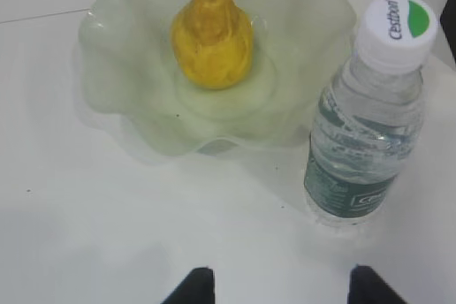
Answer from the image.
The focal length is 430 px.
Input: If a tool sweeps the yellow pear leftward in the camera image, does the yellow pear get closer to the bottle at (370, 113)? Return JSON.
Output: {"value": "no"}
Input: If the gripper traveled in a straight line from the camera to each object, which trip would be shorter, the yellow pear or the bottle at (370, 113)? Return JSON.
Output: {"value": "the bottle"}
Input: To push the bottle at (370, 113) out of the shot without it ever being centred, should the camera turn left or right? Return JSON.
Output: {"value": "left"}
